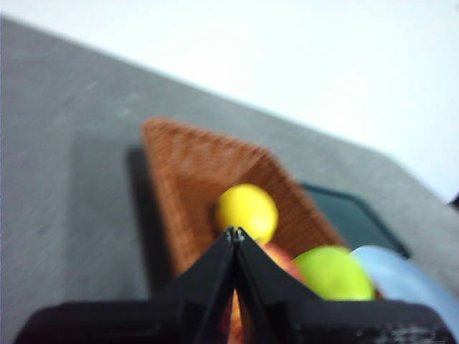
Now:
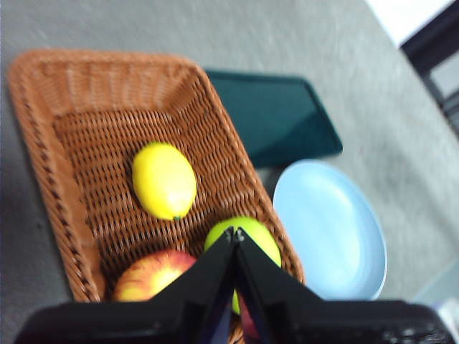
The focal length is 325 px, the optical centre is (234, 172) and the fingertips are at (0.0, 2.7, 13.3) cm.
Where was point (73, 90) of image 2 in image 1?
[176, 155]
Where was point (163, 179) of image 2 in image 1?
[247, 206]
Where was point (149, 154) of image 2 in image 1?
[234, 191]
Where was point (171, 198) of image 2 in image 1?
[254, 221]
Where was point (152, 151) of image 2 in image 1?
[237, 190]
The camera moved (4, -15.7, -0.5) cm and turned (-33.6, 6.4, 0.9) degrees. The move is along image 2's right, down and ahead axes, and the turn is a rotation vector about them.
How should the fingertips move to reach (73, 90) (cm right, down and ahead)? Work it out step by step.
In image 1: (176, 155)
Lens distortion: small
Corrected for the turn = (176, 155) rotated by (33.6, -6.4, -0.9) degrees = (115, -72)
Parallax in y = -72 - 90 = -162 px
Pixels from centre = -72 - 172 = -244 px
Depth = (focal length * move down - pixels from centre * move ahead) / parallax = (325 * (-15.7) - (-244) * (-0.5)) / (-162) = (-5102.5 - 122) / (-162) = -5224.5 / (-162) = 32.2 cm
Right of the camera = (x - centre x) * depth / focal length = (73 - 234) * 32.2 / 325 = -16.0 cm
Down from the camera = (y - centre y) * depth / focal length = (90 - 172) * 32.2 / 325 = -8.1 cm
Offset = (right, down, depth) - fingertips = (-16.0, -8.1, 32.2) - (0.0, 2.7, 13.3) = (-16.0, -10.8, 18.9) cm
Would the fingertips close on that exact spot? no
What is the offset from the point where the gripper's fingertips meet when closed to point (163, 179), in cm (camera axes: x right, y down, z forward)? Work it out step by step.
In image 1: (247, 206)
Lens distortion: small
Corrected for the turn = (247, 206) rotated by (33.6, -6.4, -0.9) degrees = (208, 2)
Parallax in y = 2 - 179 = -177 px
Pixels from centre = 2 - 172 = -170 px
Depth = (focal length * move down - pixels from centre * move ahead) / parallax = (325 * (-15.7) - (-170) * (-0.5)) / (-177) = (-5102.5 - 85) / (-177) = -5187.5 / (-177) = 29.3 cm
Right of the camera = (x - centre x) * depth / focal length = (163 - 234) * 29.3 / 325 = -6.4 cm
Down from the camera = (y - centre y) * depth / focal length = (179 - 172) * 29.3 / 325 = 0.6 cm
Offset = (right, down, depth) - fingertips = (-6.4, 0.6, 29.3) - (0.0, 2.7, 13.3) = (-6.4, -2.1, 16.0) cm
Would the fingertips close on that exact spot? no
